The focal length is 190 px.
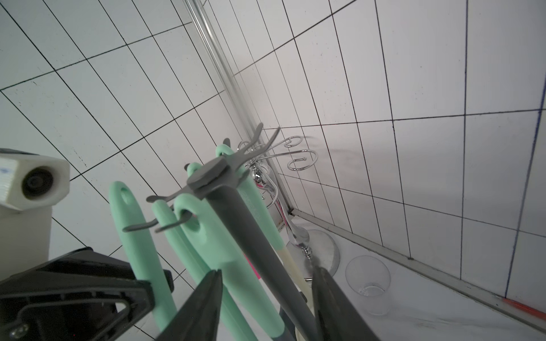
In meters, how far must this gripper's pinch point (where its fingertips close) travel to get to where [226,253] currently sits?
0.023

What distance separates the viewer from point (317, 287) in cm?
8.6

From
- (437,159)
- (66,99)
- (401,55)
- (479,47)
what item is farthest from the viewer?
(66,99)

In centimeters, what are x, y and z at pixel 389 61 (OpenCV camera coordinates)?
(16.3, -13.4, 25.0)

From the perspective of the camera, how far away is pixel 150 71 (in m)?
0.444

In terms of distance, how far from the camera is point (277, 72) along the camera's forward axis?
40.5cm

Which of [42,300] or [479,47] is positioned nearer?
[42,300]

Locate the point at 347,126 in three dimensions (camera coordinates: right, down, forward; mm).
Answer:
(153, -76, 353)

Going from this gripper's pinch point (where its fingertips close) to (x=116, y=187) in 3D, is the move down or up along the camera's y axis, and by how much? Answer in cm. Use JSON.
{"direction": "up", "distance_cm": 4.0}

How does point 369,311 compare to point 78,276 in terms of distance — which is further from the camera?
point 369,311

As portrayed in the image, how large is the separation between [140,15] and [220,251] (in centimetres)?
54.5

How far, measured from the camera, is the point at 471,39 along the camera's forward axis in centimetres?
18.9

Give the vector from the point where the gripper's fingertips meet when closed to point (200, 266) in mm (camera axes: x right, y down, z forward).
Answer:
(-38, 0, 14)

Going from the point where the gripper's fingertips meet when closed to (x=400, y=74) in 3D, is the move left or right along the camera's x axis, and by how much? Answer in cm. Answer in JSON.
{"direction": "right", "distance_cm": 17.7}

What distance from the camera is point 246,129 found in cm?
59.6

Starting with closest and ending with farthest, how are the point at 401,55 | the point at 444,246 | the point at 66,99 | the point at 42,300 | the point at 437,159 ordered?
1. the point at 42,300
2. the point at 401,55
3. the point at 437,159
4. the point at 444,246
5. the point at 66,99

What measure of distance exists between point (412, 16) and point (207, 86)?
45.0cm

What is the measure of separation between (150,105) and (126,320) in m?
0.443

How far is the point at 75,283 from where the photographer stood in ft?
0.404

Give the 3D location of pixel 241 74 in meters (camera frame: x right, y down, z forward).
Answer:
(-0.064, -0.235, 0.501)

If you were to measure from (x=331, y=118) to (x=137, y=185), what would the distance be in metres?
0.461

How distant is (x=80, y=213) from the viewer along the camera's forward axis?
0.404m

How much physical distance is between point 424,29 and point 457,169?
0.578 ft

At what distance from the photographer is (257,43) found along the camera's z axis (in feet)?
1.316

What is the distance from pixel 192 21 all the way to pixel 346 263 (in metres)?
0.676

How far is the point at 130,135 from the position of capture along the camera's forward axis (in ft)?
1.438

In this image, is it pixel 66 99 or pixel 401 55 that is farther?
pixel 66 99
